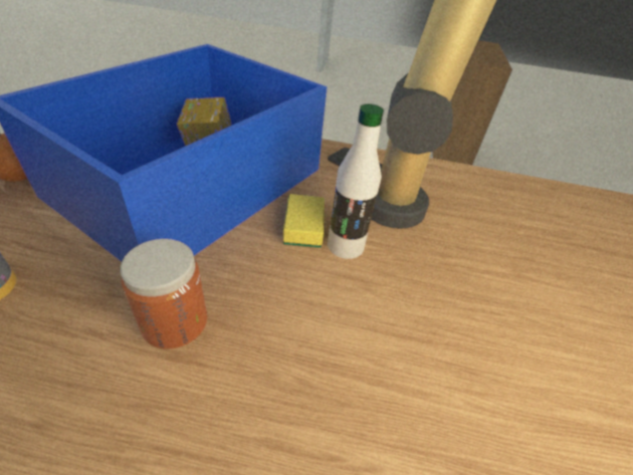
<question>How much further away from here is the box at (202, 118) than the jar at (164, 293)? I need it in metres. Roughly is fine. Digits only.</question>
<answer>0.30</answer>
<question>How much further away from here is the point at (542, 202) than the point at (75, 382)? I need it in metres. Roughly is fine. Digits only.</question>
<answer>0.34</answer>
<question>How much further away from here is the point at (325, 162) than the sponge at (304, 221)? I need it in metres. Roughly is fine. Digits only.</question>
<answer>0.20</answer>
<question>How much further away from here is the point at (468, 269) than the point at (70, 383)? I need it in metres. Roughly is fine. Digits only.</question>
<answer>0.18</answer>
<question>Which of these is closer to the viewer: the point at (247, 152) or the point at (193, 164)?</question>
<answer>point at (193, 164)</answer>
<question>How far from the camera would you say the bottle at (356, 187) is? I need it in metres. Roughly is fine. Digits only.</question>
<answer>0.50</answer>
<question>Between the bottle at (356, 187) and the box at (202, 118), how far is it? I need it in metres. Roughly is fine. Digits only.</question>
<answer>0.35</answer>
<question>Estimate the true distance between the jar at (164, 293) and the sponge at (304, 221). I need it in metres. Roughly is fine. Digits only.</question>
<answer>0.27</answer>
